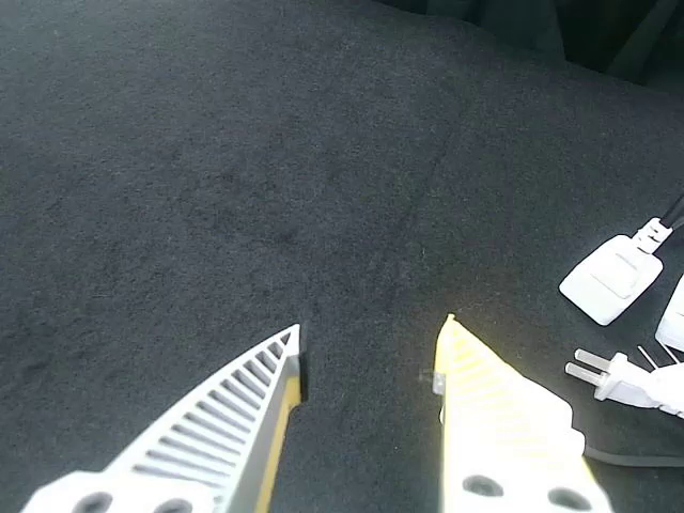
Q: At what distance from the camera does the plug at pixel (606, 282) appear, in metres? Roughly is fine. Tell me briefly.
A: The distance between the lens and the plug at pixel (606, 282) is 0.24m.
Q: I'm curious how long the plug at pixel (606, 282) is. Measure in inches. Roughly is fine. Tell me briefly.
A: The object referred to as the plug at pixel (606, 282) is roughly 2in long.
